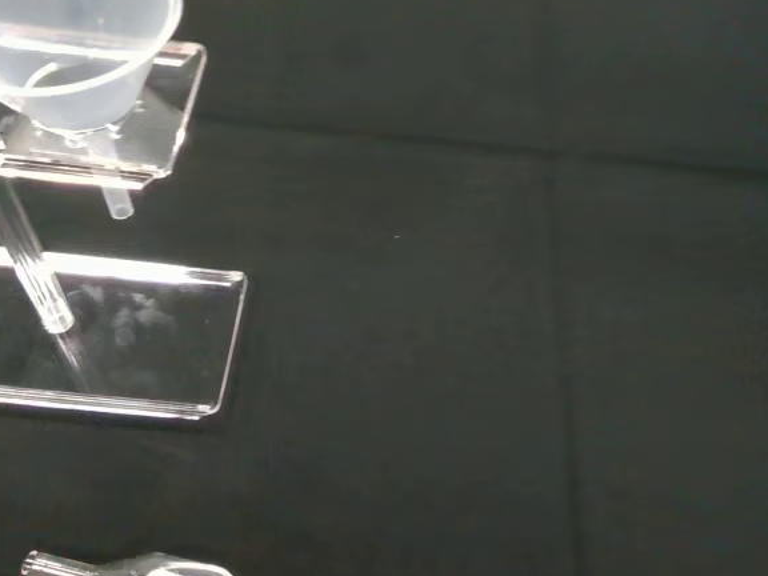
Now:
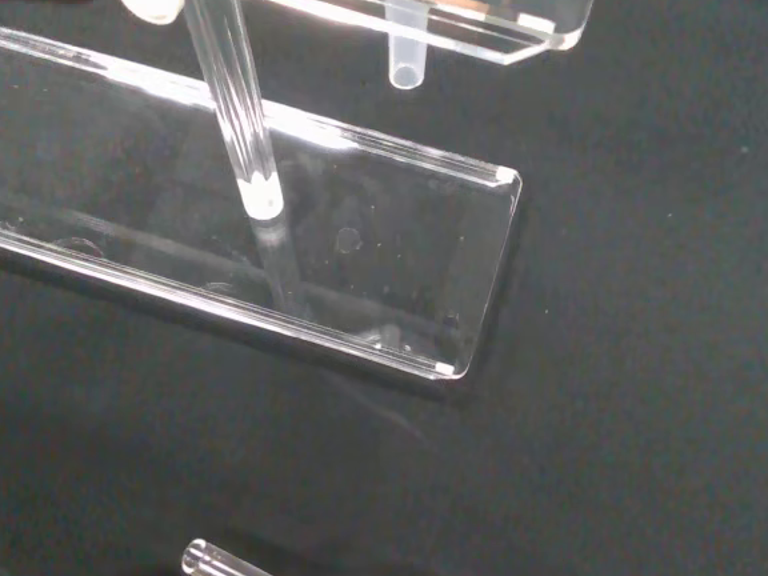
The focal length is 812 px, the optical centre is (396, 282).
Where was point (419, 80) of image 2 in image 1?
[130, 213]
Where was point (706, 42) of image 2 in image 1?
[363, 171]
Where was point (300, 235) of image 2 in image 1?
[88, 338]
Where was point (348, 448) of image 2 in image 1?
[138, 475]
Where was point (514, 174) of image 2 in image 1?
[241, 274]
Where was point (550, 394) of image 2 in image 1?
[279, 412]
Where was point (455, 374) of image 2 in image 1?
[211, 410]
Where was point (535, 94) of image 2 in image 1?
[251, 220]
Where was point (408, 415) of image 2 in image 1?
[180, 445]
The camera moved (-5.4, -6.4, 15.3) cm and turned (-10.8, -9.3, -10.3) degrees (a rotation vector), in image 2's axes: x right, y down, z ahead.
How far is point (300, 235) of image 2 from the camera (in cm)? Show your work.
Same point in image 1: (88, 338)
Lens distortion: small
Without the rotation = (88, 338) rotated by (10.8, 9.3, 10.3) degrees = (237, 143)
Parallax in y = 143 − 235 = -92 px
Pixels from centre = 143 − 282 = -139 px
Depth = (focal length × move down − pixels from centre × move ahead) / parallax = (812 × (-6.4) − (-139) × 15.3) / (-92) = (-5196.8 − (-2126.7)) / (-92) = -3070.1 / (-92) = 33.4 cm
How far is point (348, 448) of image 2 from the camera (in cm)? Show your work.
Same point in image 1: (138, 475)
Lens distortion: small
Without the rotation = (138, 475) rotated by (10.8, 9.3, 10.3) degrees = (266, 280)
Parallax in y = 280 − 448 = -168 px
Pixels from centre = 280 − 282 = -2 px
Depth = (focal length × move down − pixels from centre × move ahead) / parallax = (812 × (-6.4) − (-2) × 15.3) / (-168) = (-5196.8 − (-30.6)) / (-168) = -5166.2 / (-168) = 30.8 cm
